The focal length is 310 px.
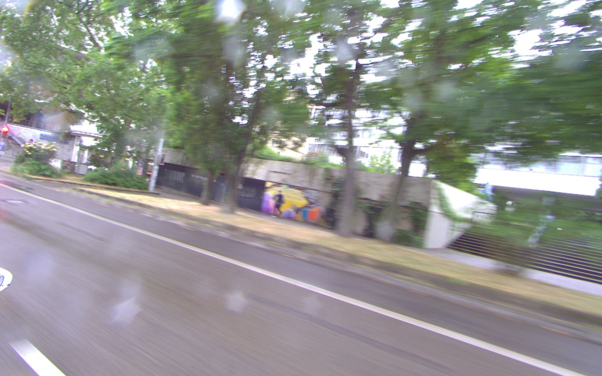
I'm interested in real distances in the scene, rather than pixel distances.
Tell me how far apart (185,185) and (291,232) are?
25860 millimetres

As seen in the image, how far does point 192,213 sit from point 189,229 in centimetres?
180

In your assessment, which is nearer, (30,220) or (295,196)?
(30,220)

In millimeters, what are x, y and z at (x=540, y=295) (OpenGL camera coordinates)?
(4715, -1889, -6130)

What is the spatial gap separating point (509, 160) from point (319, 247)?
5421mm

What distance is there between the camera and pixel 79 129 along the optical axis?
1584 inches

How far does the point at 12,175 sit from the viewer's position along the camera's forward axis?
64.8 feet

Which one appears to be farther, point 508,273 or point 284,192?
point 284,192

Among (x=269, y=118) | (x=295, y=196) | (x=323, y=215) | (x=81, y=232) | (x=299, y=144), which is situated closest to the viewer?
(x=81, y=232)

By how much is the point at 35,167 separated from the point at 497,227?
26061 millimetres

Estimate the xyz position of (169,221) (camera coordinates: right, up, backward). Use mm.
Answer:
(-4624, -855, -10756)

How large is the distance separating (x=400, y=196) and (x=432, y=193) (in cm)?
643

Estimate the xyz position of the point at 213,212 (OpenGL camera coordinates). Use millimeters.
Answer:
(-3782, -674, -13246)

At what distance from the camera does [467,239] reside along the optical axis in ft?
57.2

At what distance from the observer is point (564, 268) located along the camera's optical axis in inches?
550

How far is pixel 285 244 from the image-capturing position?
884 cm

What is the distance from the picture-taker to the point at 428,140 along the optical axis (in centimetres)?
878

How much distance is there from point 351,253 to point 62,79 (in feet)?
93.3

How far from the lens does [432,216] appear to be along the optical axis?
50.4ft

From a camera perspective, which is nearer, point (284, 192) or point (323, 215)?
point (323, 215)

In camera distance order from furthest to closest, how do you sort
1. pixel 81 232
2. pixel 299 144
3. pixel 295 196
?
1. pixel 295 196
2. pixel 299 144
3. pixel 81 232

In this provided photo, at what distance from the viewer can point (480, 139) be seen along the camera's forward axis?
329 inches

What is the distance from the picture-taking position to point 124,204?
12785mm
